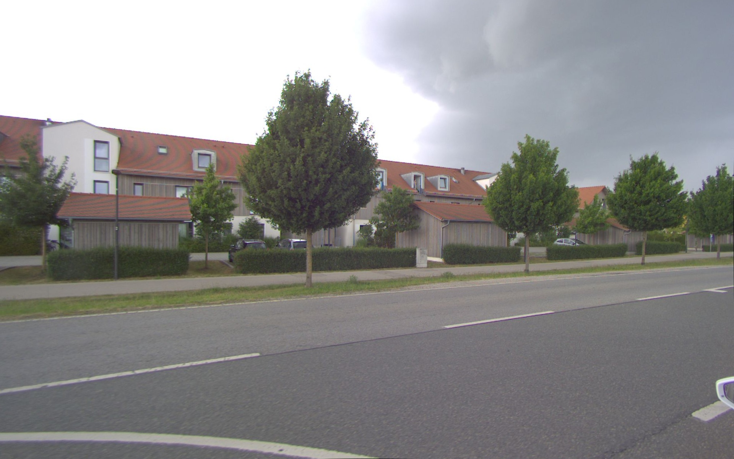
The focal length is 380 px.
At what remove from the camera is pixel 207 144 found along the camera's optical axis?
35377 mm

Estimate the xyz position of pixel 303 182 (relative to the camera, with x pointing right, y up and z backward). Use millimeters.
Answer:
(-2064, 1483, -11703)

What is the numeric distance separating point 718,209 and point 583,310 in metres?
33.4

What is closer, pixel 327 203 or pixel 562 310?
pixel 562 310

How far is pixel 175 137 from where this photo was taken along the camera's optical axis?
3456 centimetres

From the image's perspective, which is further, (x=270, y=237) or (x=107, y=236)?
(x=270, y=237)

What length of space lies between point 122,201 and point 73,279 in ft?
16.8

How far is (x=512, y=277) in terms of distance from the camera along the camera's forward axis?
1334 cm

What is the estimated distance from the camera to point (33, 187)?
54.8 feet

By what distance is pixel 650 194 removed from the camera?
24108 millimetres

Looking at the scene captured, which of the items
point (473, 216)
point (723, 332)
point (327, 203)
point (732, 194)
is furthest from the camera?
point (732, 194)

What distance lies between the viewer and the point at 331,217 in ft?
42.5

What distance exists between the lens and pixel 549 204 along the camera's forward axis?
18074 millimetres

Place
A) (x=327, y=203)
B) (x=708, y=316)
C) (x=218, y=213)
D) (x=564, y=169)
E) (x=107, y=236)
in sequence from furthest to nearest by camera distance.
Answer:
1. (x=218, y=213)
2. (x=564, y=169)
3. (x=107, y=236)
4. (x=327, y=203)
5. (x=708, y=316)

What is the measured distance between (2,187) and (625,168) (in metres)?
35.3

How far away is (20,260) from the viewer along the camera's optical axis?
20.2m

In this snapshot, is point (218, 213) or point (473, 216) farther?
point (473, 216)

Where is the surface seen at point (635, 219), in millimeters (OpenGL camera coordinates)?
(17646, 837, -25046)

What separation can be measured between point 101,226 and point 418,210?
1914 cm

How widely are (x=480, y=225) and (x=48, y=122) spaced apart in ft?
104

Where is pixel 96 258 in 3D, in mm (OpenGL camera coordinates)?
(-11040, -1023, -15192)

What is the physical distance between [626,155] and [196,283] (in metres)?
27.7

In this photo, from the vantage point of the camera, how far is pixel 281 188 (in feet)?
37.9
